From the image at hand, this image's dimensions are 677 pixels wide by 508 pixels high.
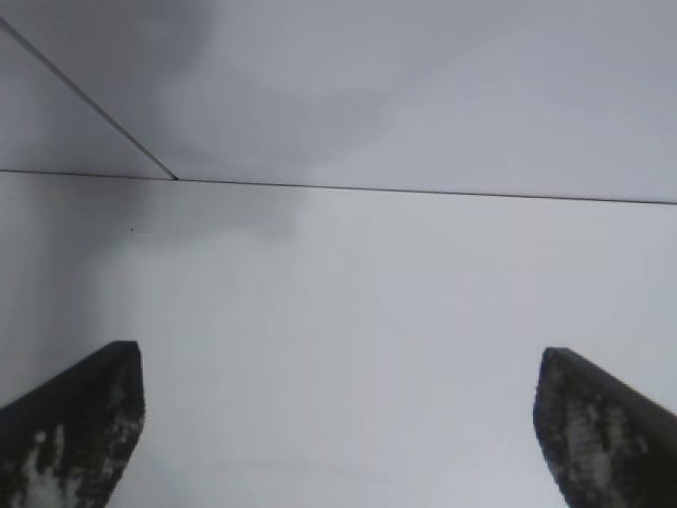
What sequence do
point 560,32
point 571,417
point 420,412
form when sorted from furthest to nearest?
point 420,412 → point 560,32 → point 571,417

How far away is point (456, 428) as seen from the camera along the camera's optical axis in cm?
33.7

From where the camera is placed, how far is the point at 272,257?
0.360m

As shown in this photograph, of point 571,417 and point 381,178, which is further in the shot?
point 381,178

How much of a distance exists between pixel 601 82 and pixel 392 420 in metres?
0.222

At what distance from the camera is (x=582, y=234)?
0.361m

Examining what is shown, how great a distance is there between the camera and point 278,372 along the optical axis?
34.5 centimetres

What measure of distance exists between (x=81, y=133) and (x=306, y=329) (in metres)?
0.176

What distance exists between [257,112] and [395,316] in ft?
0.518

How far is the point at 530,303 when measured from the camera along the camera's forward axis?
352 mm

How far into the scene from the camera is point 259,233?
363mm

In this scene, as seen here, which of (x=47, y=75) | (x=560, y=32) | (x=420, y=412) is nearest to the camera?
(x=560, y=32)

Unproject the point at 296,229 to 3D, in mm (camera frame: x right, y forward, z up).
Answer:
(-30, 364, 9)

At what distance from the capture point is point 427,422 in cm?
33.8

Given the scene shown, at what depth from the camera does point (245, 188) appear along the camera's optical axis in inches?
14.65

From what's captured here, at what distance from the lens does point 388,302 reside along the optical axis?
0.353 m

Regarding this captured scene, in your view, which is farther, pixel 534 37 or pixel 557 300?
pixel 557 300

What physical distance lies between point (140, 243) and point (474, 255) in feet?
0.728

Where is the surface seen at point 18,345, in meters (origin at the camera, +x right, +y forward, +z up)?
(-0.207, 0.351, -0.066)

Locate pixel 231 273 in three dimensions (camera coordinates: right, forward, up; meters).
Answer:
(-0.073, 0.358, -0.021)

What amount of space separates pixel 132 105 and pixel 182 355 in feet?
0.523

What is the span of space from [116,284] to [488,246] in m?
0.246
